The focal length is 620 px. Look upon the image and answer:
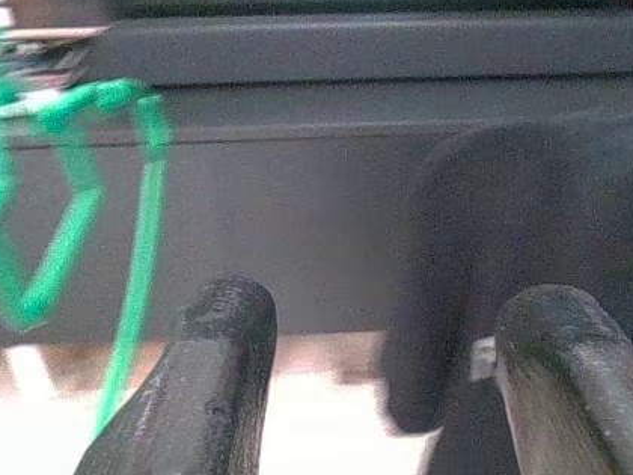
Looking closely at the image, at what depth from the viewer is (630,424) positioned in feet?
0.201

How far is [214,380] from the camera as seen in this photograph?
6.7 cm

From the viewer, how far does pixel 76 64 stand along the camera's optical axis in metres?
0.936

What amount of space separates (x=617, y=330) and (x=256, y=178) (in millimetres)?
747

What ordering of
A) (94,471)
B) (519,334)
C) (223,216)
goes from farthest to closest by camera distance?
(223,216), (519,334), (94,471)

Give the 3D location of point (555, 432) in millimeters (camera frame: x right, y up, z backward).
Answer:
(29, -24, -73)

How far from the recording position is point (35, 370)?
114.1 cm

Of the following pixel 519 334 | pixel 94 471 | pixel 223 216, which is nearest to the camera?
pixel 94 471

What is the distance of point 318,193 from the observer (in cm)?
82.7

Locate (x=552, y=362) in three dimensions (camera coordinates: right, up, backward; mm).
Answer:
(30, -16, -77)

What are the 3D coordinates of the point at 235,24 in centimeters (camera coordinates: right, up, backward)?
(-10.9, 28.9, -86.8)

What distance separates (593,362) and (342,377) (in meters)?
1.137

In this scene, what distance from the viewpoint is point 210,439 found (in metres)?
0.060

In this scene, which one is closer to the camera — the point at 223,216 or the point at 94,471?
the point at 94,471

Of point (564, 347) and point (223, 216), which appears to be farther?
point (223, 216)

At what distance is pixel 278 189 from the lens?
0.822m

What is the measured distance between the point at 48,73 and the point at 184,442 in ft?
3.183

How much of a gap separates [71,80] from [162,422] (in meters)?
0.924

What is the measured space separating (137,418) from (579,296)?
2.62 inches

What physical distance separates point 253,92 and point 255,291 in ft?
2.695

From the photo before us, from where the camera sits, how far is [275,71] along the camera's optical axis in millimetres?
890

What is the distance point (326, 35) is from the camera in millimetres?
868

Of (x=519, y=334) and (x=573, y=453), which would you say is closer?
(x=573, y=453)
